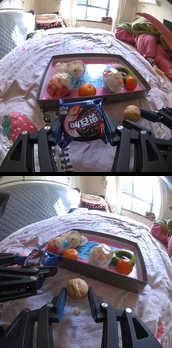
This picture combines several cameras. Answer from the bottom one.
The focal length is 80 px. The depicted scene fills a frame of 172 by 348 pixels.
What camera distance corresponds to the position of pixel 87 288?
11.0 cm

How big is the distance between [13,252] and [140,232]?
2.666ft

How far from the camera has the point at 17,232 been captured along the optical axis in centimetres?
44.2

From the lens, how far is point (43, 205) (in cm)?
68.0

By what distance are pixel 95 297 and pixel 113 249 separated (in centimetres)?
23.0

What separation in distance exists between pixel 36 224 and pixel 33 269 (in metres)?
0.645

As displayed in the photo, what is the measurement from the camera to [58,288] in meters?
0.152

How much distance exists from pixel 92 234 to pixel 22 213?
70.4 cm

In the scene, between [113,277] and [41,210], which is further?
[41,210]

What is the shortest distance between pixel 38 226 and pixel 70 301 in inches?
23.52

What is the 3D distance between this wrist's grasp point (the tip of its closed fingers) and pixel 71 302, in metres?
0.033

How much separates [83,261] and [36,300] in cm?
14.8

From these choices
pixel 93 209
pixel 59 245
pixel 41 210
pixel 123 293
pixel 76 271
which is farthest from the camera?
pixel 93 209

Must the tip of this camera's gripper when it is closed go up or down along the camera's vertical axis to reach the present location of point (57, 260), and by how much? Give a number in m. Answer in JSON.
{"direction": "up", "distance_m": 0.049}

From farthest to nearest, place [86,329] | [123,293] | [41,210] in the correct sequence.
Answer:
[41,210], [123,293], [86,329]

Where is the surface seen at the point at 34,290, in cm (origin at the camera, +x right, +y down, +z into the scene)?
(-4.9, 2.8, 6.4)

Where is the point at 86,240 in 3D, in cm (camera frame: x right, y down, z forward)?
(0.1, -7.2, 25.9)

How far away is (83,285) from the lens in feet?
0.352

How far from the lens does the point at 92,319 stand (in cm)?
11.2

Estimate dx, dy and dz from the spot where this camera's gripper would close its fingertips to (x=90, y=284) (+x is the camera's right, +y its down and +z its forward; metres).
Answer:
(0.021, -0.001, 0.039)

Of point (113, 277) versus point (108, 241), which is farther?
point (108, 241)

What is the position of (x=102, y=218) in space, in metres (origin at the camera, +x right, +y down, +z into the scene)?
(0.177, -0.445, 0.729)

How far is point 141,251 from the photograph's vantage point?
1.006 ft

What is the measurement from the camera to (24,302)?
11.2 cm

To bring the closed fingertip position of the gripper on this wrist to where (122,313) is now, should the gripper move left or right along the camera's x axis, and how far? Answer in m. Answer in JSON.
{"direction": "right", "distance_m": 0.051}

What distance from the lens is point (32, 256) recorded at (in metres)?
0.124

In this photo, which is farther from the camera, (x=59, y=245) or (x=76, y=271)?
(x=59, y=245)
